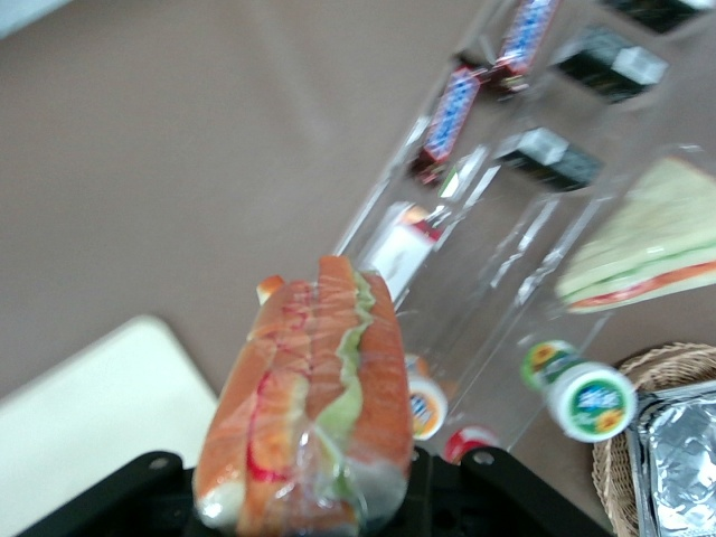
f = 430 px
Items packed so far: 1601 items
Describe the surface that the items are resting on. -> The items are on a plain grey-brown surface.
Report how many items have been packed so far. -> So far, 1601 items have been packed.
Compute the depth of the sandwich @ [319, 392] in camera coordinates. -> Approx. 9.2 cm.
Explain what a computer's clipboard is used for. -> A clipboard temporarily holds copied or cut data so that it can be pasted elsewhere.
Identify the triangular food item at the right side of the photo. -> It is a triangular sandwich.
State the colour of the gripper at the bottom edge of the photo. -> The gripper is black.
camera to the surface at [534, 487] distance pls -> Approx. 9.4 cm.
